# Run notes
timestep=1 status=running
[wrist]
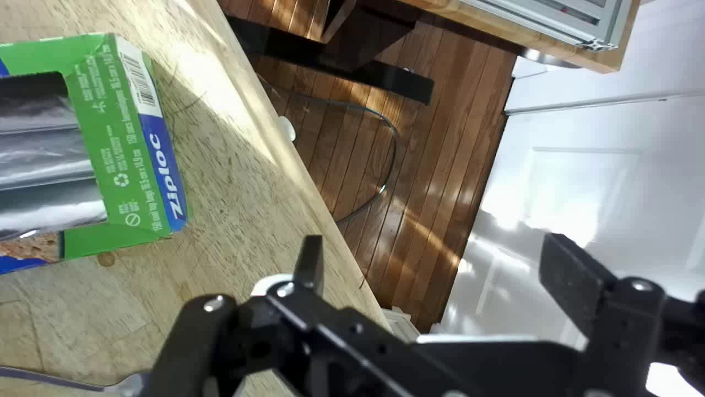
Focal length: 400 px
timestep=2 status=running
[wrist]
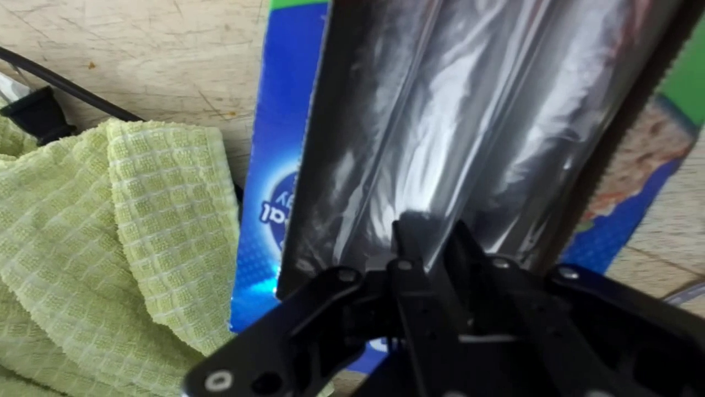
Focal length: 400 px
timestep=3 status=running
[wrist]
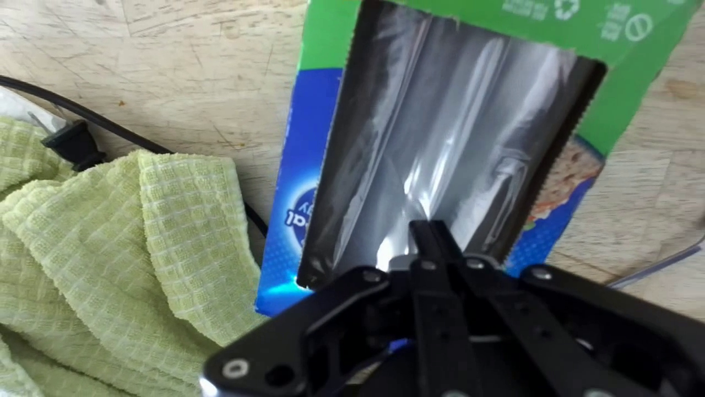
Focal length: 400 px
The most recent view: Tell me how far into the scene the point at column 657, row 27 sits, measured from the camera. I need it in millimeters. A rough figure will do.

131 mm

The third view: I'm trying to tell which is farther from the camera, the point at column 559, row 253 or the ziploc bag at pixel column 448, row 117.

the point at column 559, row 253

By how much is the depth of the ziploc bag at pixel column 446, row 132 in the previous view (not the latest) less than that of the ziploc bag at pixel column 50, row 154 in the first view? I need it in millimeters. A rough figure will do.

99 mm

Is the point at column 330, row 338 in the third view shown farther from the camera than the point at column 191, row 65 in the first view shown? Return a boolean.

false

